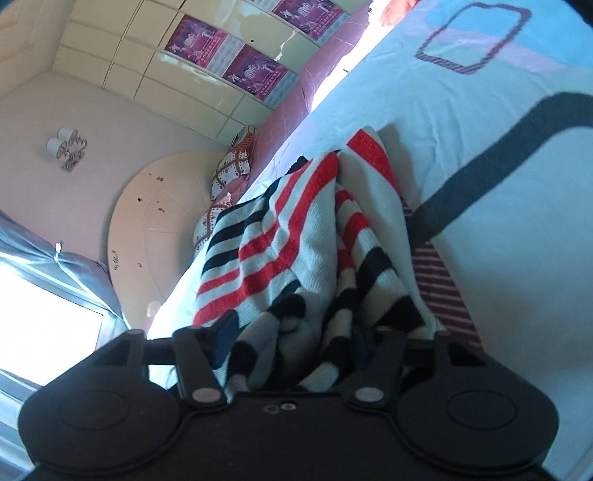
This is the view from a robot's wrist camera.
The camera sees the surface at (151, 90) at a depth of 2.050 metres.
When the surface at (82, 268) and the surface at (443, 296) are compared by camera distance, the farther is the surface at (82, 268).
By my estimate, the surface at (446, 268) is 0.133 metres from the camera.
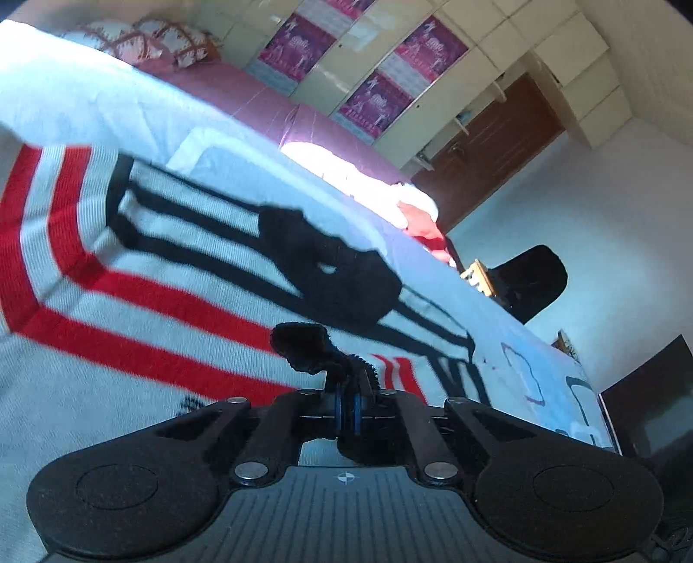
The camera sees the surface at (346, 124) at a depth of 2.328 metres.
When the surface at (392, 169) and the surface at (571, 182) are compared by camera distance, the farther is the surface at (571, 182).
By my estimate, the surface at (512, 68) is 2.193 metres from the camera.
